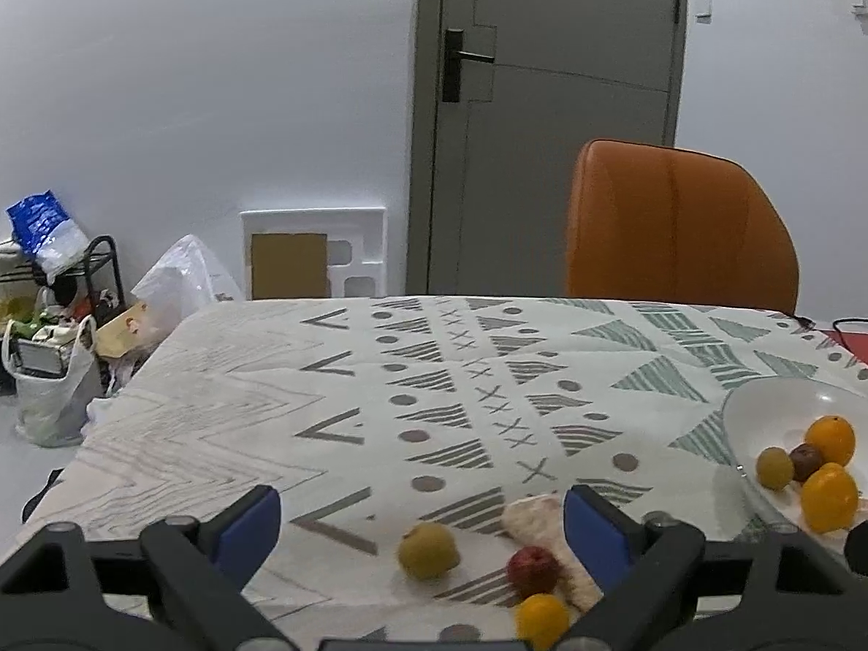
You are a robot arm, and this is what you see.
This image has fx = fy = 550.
Now determine: the patterned tablecloth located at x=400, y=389 or the peeled pomelo-like segment, which is farther from the camera? Answer: The patterned tablecloth.
Teleop here, how wide is the yellow-green fruit located at x=428, y=551 so I can set the jaws? [m] Answer: 0.029 metres.
Camera distance of the yellow-green fruit located at x=428, y=551? [m] Answer: 0.238 metres.
Determine the distance from the peeled pomelo-like segment located at x=539, y=520 to the small red fruit located at x=532, y=569. [m] Answer: 0.037 metres.
Determine the distance from the patterned tablecloth to the yellow-green fruit located at x=428, y=551. [m] Answer: 0.167 metres.
